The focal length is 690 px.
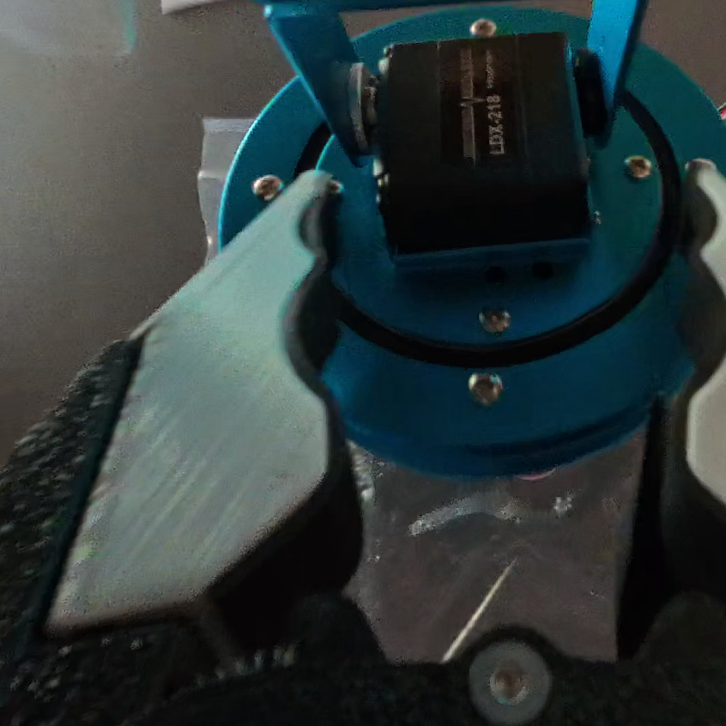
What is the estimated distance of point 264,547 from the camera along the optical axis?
0.239 feet

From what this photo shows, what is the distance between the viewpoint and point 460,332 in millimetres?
129

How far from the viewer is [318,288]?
105 millimetres

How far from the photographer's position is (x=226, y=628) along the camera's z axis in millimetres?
72

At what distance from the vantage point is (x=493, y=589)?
0.190 m

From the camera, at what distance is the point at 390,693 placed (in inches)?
2.23

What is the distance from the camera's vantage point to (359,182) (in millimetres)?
146

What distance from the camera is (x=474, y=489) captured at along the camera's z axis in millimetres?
200

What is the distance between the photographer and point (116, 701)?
2.56 inches
